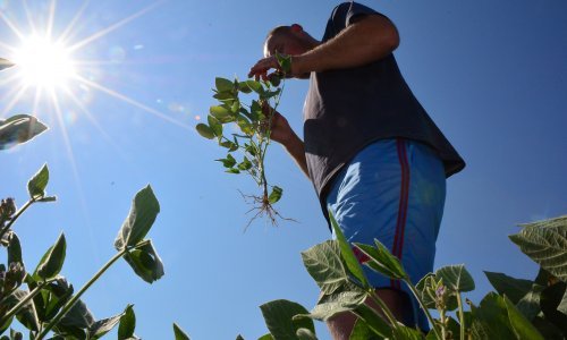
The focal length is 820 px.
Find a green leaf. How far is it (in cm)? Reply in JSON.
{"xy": [348, 253], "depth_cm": 106.5}
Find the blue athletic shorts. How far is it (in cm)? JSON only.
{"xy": [392, 206], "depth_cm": 189.3}
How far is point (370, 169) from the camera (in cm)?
196.0
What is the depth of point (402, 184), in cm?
193.3
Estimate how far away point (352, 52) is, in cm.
219.2
